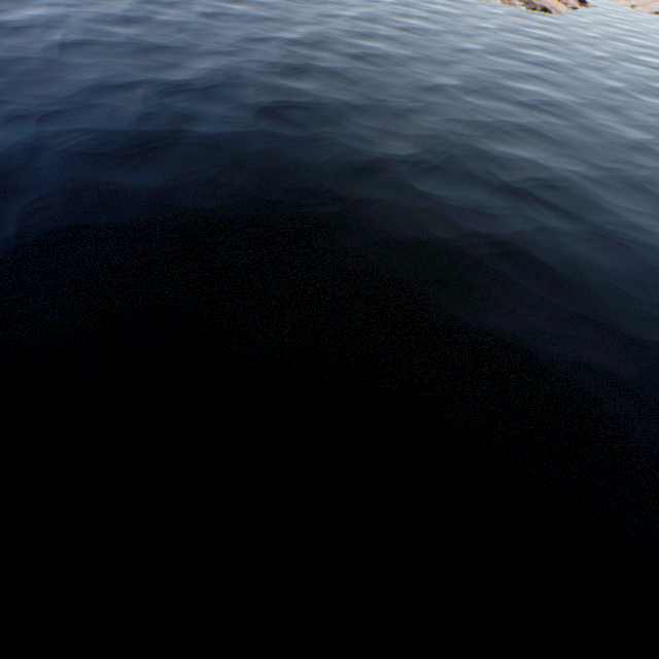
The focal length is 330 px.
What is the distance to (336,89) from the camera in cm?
3055

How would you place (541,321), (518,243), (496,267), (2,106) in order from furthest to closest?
(2,106), (518,243), (496,267), (541,321)

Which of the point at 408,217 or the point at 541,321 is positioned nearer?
the point at 541,321

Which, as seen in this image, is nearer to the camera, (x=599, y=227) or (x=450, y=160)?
(x=599, y=227)

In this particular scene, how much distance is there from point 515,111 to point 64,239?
3961 centimetres

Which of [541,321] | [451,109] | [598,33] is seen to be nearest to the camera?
[541,321]

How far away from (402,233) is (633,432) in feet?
42.8

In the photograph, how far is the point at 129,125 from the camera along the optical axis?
2153 cm

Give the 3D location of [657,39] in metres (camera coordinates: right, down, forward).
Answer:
(76.51, -67.63, 76.88)

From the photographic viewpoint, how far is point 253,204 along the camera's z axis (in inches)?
709

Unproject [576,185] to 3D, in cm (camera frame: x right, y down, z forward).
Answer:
(1818, -1059, 2430)

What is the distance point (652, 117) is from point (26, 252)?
58599 millimetres

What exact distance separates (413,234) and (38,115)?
24.7 meters

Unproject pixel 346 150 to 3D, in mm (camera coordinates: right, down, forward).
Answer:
(1196, -12572, 23188)

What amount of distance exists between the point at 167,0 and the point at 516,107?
45.6 m

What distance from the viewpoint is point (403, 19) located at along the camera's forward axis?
54375 mm

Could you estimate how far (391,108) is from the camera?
29266mm

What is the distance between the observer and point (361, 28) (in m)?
46.6

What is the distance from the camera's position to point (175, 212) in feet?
54.9

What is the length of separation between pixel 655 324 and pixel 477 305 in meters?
9.08

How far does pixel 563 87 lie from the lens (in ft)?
134

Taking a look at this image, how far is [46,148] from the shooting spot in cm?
1873

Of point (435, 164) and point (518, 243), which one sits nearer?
point (518, 243)
